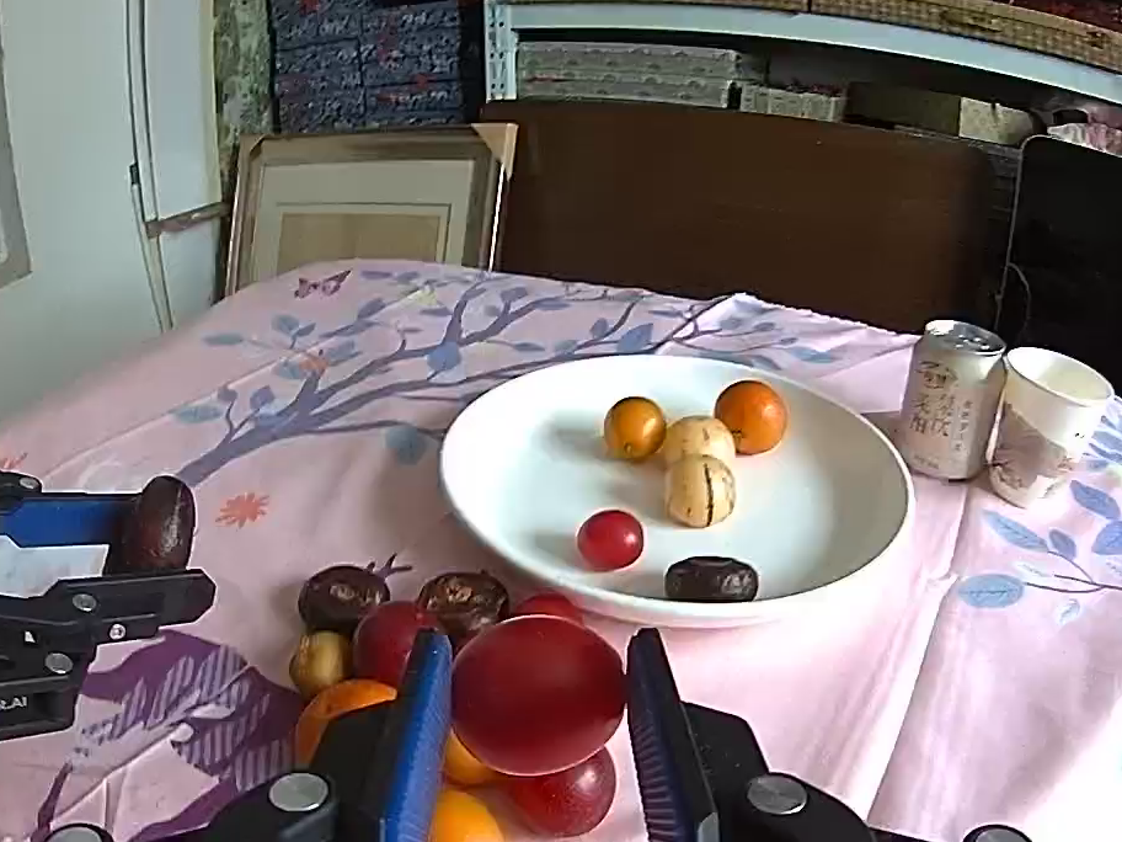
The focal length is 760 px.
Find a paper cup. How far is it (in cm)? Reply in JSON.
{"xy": [1047, 422], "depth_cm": 37.0}
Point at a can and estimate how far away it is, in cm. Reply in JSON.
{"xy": [951, 400], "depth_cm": 41.3}
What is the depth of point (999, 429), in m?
0.413
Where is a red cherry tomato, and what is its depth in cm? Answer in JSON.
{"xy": [610, 539], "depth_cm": 35.4}
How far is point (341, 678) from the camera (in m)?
0.284
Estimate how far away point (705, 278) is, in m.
1.239
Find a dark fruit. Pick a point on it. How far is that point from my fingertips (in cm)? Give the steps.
Where the fingertips would meet: pixel (546, 669), depth ≈ 12.9 cm
Dark fruit: pixel (711, 579), depth ≈ 31.2 cm
Ahead = object depth − fingertip depth = 31.2 − 12.9 = 18.3 cm
Right of the fingertips ≈ 7.1 cm
Down from the fingertips ≈ 1.3 cm
Straight-line distance = √(ahead² + right² + down²) = √(18.3² + 7.1² + 1.3²) = 19.7 cm
